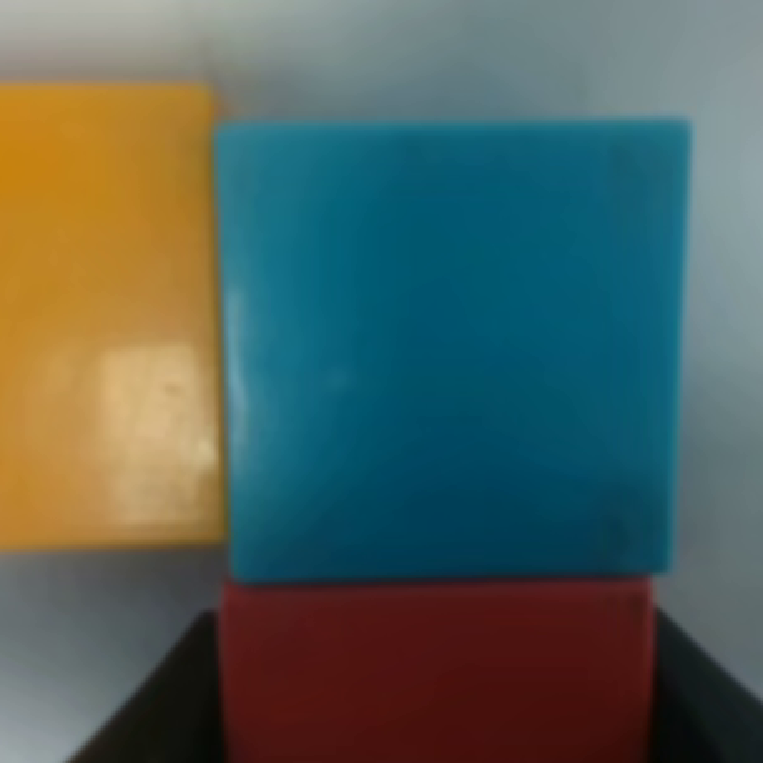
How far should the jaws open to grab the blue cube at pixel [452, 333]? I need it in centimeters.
4.4
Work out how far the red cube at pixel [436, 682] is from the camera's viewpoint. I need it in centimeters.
10.3
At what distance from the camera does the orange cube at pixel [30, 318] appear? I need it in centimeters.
10.1
